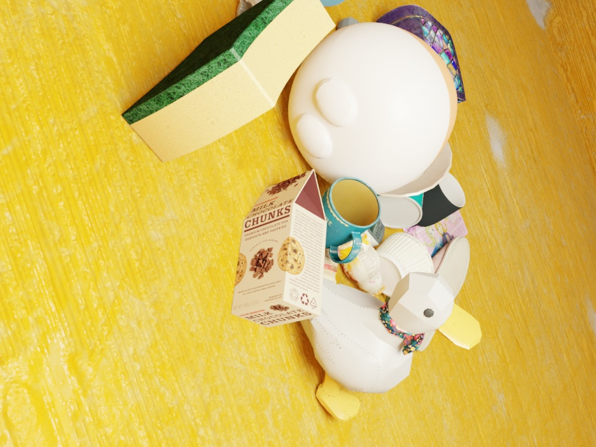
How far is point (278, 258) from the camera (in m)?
0.784
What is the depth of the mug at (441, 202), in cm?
119.7
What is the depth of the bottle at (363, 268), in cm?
99.0
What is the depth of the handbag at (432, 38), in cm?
130.1
